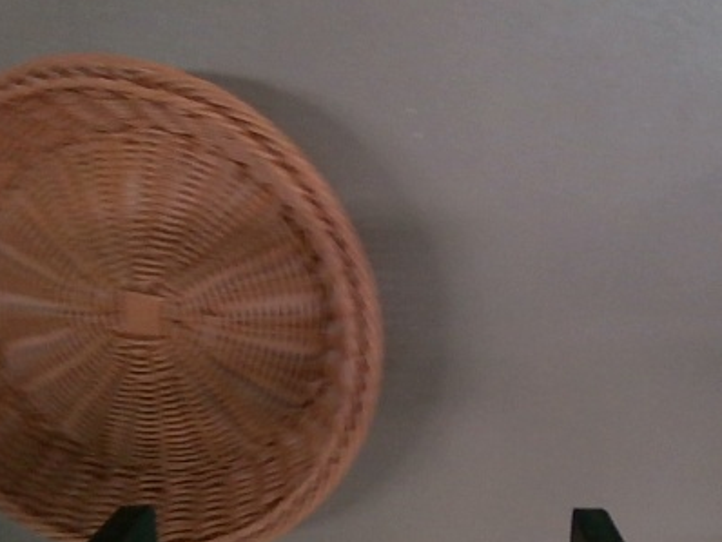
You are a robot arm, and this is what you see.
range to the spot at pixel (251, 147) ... 0.355 metres
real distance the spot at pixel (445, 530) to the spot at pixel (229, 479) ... 0.142 metres
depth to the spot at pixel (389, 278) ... 0.417 metres
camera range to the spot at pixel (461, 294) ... 0.413 metres
